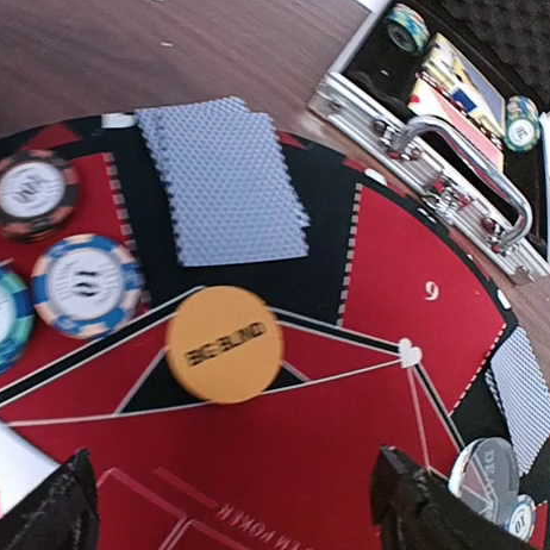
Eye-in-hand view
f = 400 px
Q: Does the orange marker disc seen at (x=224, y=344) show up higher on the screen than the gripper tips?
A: Yes
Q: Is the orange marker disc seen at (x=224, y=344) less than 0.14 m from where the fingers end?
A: Yes
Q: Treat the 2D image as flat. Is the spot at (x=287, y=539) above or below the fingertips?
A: Below
